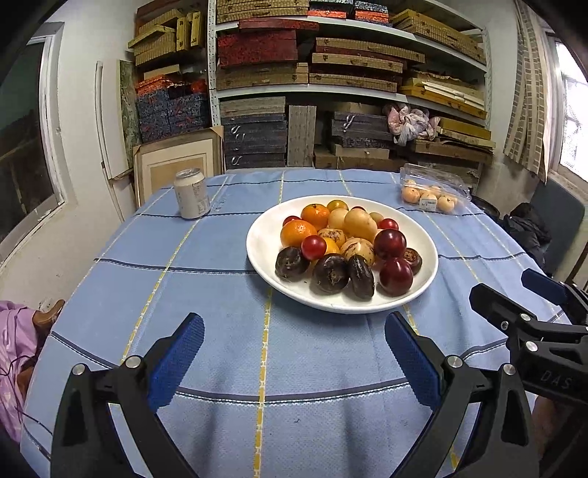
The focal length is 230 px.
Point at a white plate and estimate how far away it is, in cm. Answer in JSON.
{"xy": [264, 244], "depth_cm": 30.3}
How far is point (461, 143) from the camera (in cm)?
106.8
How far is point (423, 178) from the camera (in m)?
0.424
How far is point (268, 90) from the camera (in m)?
1.045
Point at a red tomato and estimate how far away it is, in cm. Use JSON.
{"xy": [313, 246], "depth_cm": 23.6}
